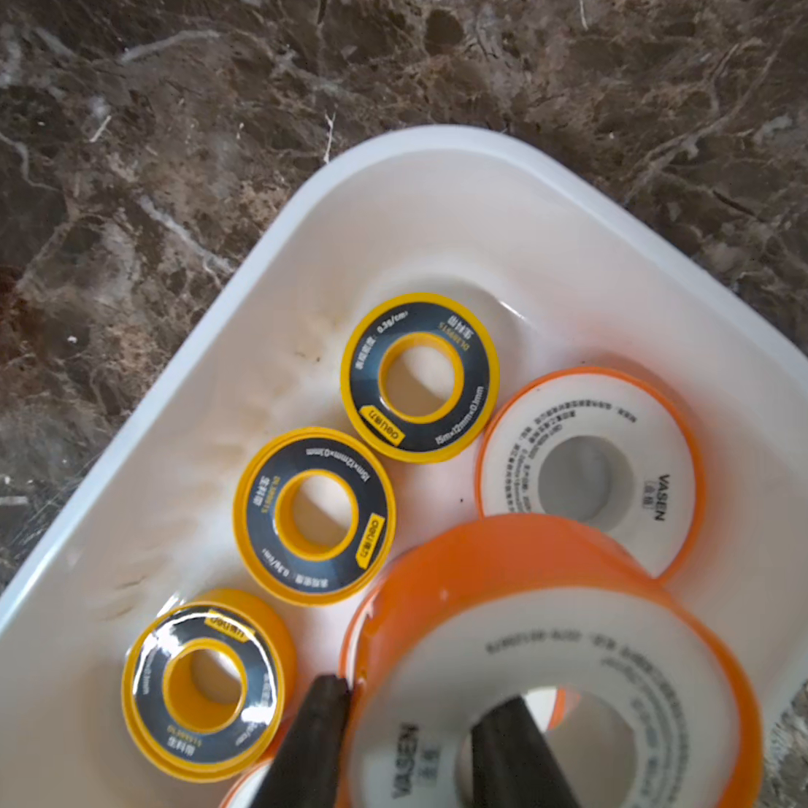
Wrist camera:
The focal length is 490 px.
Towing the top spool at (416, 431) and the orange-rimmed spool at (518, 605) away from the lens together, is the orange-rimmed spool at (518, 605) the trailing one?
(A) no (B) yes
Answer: (B) yes
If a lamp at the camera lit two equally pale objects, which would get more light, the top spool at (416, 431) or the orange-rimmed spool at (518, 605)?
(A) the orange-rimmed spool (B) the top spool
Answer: (A) the orange-rimmed spool
